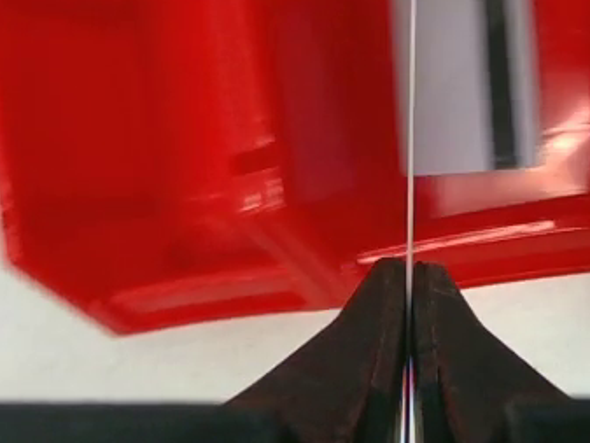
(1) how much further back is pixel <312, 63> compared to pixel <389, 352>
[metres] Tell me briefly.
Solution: Pixel <312, 63> is farther by 0.171m.
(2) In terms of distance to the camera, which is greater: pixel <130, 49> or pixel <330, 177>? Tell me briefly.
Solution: Pixel <130, 49> is more distant.
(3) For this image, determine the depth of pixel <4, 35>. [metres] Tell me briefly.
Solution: 0.315m or so.
